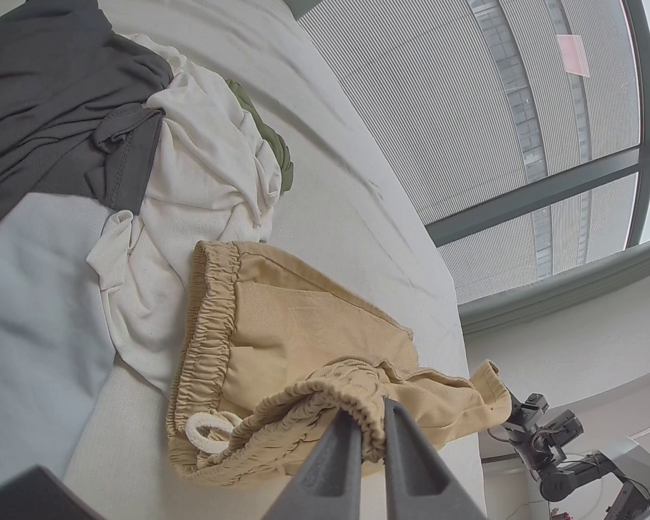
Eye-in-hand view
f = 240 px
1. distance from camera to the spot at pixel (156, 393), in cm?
Its depth is about 14 centimeters.
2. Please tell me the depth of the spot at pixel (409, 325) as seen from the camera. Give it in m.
0.54 meters or so.
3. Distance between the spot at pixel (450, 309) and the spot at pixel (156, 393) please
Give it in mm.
About 1206 millimeters.
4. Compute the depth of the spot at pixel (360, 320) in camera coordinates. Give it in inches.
Depth: 14 inches.
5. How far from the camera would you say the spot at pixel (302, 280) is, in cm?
Around 28 centimeters.
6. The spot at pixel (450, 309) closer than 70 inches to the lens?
Yes.
